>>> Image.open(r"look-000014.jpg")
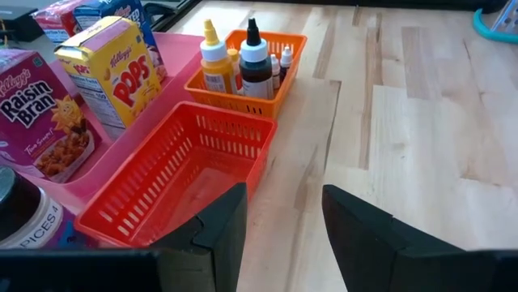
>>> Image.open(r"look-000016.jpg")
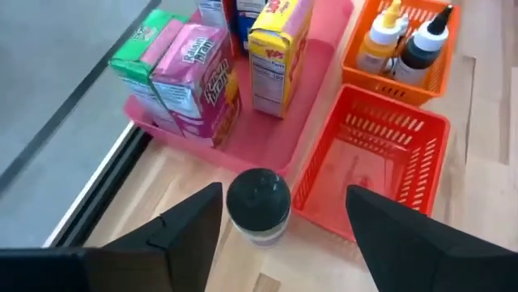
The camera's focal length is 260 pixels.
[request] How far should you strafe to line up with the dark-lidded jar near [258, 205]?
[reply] left: 12 mm
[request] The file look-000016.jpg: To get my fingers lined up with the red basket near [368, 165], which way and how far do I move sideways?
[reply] right: 113 mm
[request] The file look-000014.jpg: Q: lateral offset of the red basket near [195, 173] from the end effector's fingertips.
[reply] left: 83 mm
